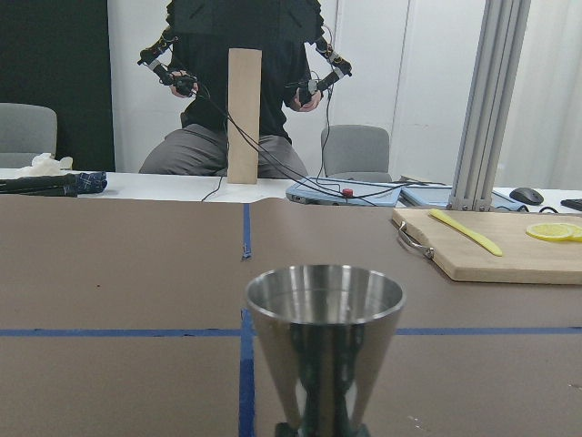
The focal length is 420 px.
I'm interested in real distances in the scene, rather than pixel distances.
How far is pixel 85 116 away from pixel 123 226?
2008 millimetres

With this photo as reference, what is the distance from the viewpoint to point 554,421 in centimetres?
27.3

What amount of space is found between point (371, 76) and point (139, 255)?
2344 millimetres

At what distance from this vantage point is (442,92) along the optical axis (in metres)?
2.623

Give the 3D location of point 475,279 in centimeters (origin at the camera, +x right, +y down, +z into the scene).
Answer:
(20.5, 6.6, 47.2)

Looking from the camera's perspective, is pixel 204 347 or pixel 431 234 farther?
pixel 431 234

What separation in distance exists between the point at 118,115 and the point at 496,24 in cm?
219.1

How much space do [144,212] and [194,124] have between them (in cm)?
108.3

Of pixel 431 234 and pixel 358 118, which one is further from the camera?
pixel 358 118

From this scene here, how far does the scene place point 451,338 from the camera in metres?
0.363

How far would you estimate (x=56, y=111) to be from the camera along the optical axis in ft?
7.412

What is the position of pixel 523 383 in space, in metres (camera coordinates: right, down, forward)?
(0.170, 0.120, 0.310)

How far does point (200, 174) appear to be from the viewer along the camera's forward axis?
151.8 cm

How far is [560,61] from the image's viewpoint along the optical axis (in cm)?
242.7

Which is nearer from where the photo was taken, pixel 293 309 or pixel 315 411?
pixel 315 411

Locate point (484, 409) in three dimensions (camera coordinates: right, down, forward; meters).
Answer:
(0.129, 0.126, 0.282)

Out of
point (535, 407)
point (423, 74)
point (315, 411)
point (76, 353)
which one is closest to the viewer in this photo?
point (315, 411)

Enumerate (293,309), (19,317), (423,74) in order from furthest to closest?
(423,74) → (19,317) → (293,309)

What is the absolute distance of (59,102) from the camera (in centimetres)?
225.0

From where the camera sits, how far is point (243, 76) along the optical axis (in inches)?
48.81

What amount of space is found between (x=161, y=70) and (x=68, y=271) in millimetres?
1287

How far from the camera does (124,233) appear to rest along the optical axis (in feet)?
1.824

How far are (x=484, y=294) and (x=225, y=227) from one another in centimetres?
34.6
